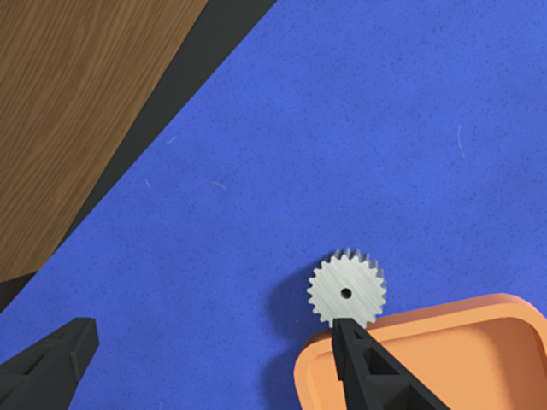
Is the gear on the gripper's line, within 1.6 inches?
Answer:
No
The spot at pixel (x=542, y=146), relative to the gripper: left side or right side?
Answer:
right
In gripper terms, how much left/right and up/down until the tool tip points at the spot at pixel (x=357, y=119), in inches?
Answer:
right: 2.6, up: 1.6
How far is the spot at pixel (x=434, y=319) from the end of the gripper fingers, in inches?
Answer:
5.5
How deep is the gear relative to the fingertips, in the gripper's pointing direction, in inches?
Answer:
3.5
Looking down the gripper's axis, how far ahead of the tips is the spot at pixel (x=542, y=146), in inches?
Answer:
4.2
